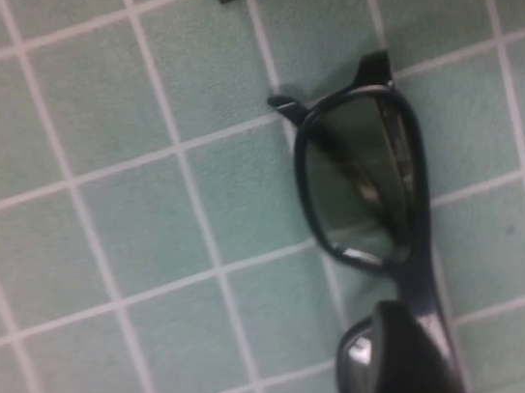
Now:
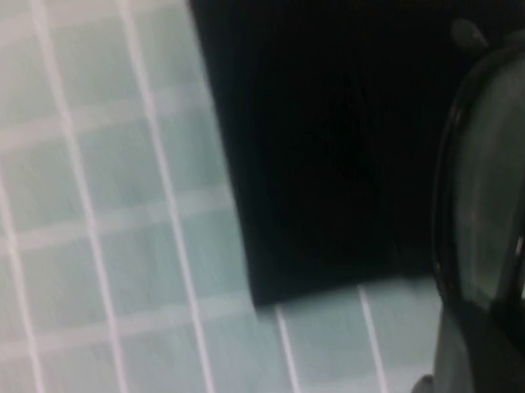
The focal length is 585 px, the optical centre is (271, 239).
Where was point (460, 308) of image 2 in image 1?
on the gripper
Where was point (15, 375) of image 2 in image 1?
out of view
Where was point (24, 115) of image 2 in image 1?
out of view
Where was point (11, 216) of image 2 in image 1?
out of view
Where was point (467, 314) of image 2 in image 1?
on the gripper
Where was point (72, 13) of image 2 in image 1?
out of view
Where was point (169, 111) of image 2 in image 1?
out of view
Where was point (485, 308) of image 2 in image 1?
on the gripper
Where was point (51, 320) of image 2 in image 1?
out of view
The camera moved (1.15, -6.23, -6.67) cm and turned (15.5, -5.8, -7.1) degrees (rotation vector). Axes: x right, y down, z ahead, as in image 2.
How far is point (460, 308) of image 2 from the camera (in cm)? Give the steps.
Match in image 1: it moves with the camera, so can't triangulate
Estimated depth ≈ 11.3 cm
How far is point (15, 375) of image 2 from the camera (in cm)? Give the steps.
Match in image 1: out of view, so can't triangulate
Estimated depth ≈ 29.6 cm
